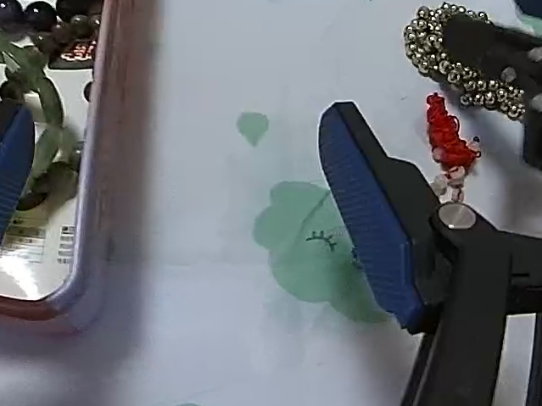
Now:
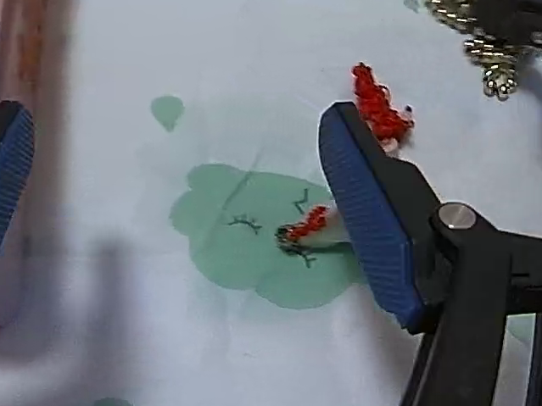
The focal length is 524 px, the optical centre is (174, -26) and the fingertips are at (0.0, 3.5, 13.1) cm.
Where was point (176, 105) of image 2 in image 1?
[262, 122]
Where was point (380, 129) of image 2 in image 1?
[450, 157]
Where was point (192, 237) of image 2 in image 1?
[272, 251]
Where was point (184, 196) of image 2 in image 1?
[266, 210]
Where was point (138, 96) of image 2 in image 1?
[225, 110]
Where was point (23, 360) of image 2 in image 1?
[100, 364]
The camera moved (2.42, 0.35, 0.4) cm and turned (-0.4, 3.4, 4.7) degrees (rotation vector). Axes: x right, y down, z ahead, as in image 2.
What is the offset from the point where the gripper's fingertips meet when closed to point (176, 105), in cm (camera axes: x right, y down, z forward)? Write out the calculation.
Match in image 1: (262, 122)
Lens distortion: small
With the camera's turn undone = (262, 122) rotated by (0.4, -3.4, -4.7) degrees = (242, 110)
Shift in x = 242 - 176 = 66 px
Pixels from centre = 242 - 174 = 68 px
Depth = (focal length * move right - pixels from centre * move ahead) / shift = (524 * 2.42 - 68 * 0.4) / 66 = (1268.08 - 27.2) / 66 = 1240.88 / 66 = 18.8 cm
Right of the camera = (x - centre x) * depth / focal length = (176 - 174) * 18.8 / 524 = 0.1 cm
Down from the camera = (y - centre y) * depth / focal length = (105 - (-26)) * 18.8 / 524 = 4.7 cm
From the fingertips = (right, down, depth) - fingertips = (0.1, 4.7, 18.8) - (0.0, 3.5, 13.1) = (0.1, 1.2, 5.7) cm
If I closed now, would that point be between the fingertips? no
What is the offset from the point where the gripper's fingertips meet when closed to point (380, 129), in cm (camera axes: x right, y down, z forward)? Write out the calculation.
Match in image 1: (450, 157)
Lens distortion: too large to triangulate
Depth ~ 16.2 cm
Right of the camera ~ 7.0 cm
Down from the camera ~ 5.2 cm
From the fingertips = (right, down, depth) - fingertips = (7.0, 5.2, 16.2) - (0.0, 3.5, 13.1) = (7.0, 1.7, 3.1) cm
If I closed now, would that point be between the fingertips? no
